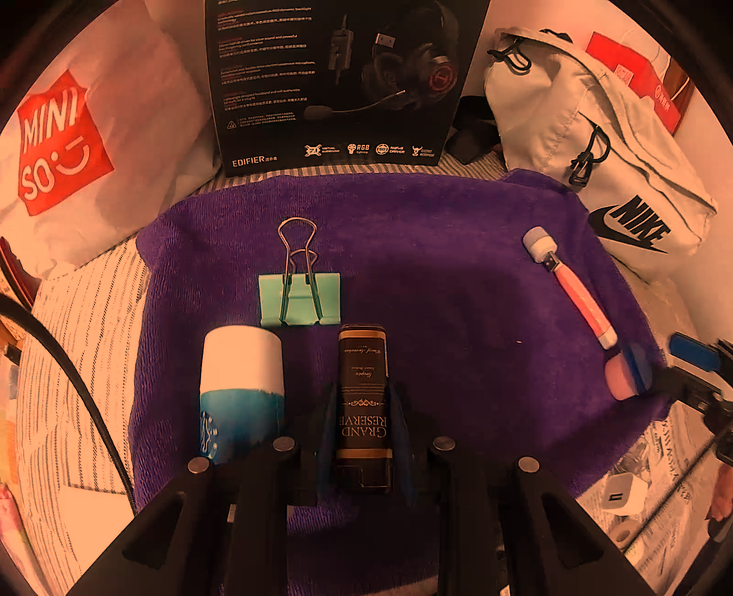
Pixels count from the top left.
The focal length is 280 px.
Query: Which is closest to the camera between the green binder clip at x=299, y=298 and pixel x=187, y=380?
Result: That would be pixel x=187, y=380.
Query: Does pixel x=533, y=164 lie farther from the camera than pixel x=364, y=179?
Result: yes
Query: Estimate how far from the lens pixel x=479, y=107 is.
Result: Estimated at 25.2 cm.
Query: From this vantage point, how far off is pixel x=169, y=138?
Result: 13.4 cm.
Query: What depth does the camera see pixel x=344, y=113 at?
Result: Pixel x=344, y=113 sits about 18.4 cm away.
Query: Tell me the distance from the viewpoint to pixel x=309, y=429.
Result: Approximately 8.8 cm.
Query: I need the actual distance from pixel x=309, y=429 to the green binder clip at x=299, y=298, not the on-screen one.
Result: About 7.0 cm apart.
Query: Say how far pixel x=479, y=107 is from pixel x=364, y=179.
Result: Approximately 24.2 cm.
